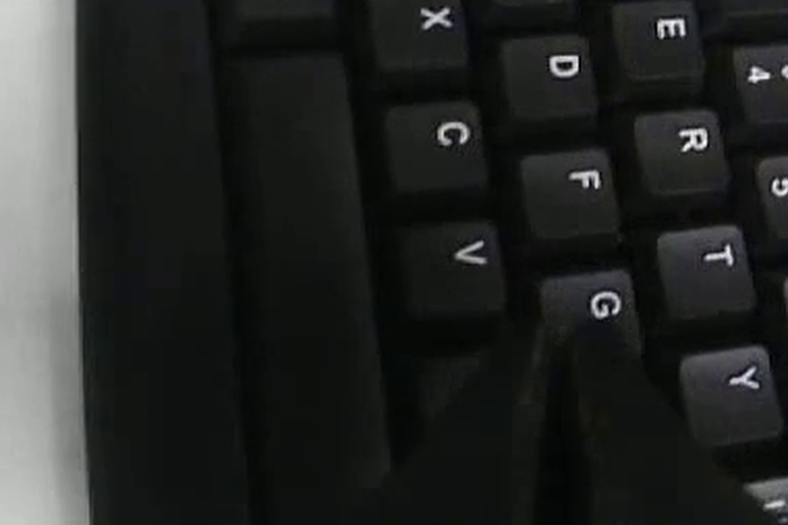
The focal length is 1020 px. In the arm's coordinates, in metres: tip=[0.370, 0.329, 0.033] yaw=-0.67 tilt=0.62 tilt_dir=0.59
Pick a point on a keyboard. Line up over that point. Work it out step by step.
Keyboard: pixel (496, 17)
Spot straight below the gripper: (512, 442)
Gap right in the picture ~ -0.004 m
Gap up in the picture ~ 0.065 m
Picture right, in the arm's axes = (cos(yaw), sin(yaw)) = (cos(-0.67), sin(-0.67)) = (0.784, -0.621)
Picture up, in the arm's axes = (-sin(yaw), cos(yaw)) = (0.621, 0.784)
Move = gap right * picture right + gap up * picture up = -0.004 * (0.784, -0.621) + 0.065 * (0.621, 0.784) = (0.037, 0.053) m
Goal = tip + move = (0.370, 0.329) + (0.037, 0.053) = (0.407, 0.382) m
Length of the move = sqrt(0.037**2 + 0.053**2) = 0.065 m
Lined up before the move (within 0.02 m)? 0.065 >= 0.02, so no
